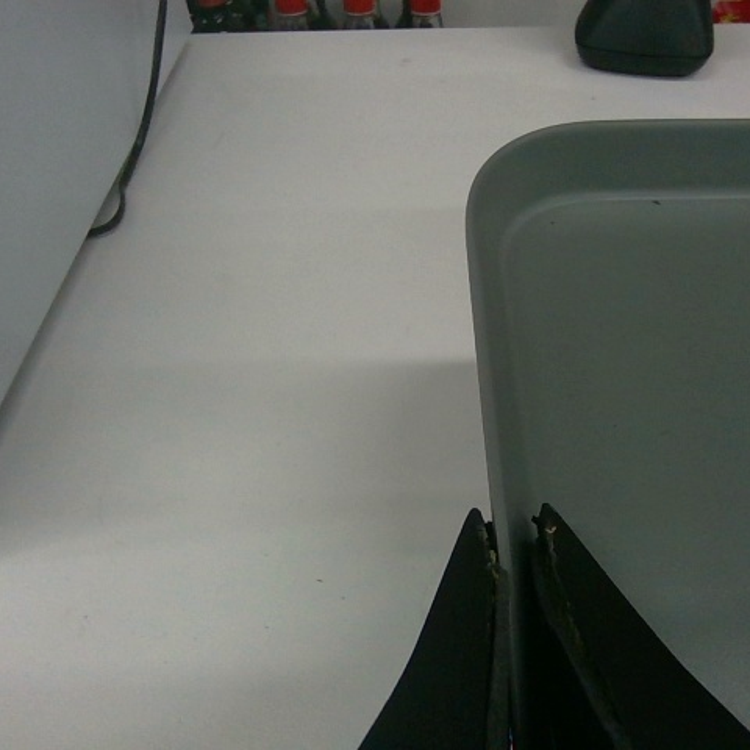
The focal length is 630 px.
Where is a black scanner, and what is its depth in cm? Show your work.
Location: (644, 33)
Edges: (575, 39), (713, 39)
Size in the image = 713 - 575 = 138 px
Real size ≈ 9.3 cm
Distance from the camera = focal length × real size / size in the image = 630 × 9.3 / 138 = 42.5 cm
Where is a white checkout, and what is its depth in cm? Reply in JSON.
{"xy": [249, 311], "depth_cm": 27.6}
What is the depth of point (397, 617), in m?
0.185
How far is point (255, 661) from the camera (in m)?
0.177
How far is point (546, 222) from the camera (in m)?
0.150
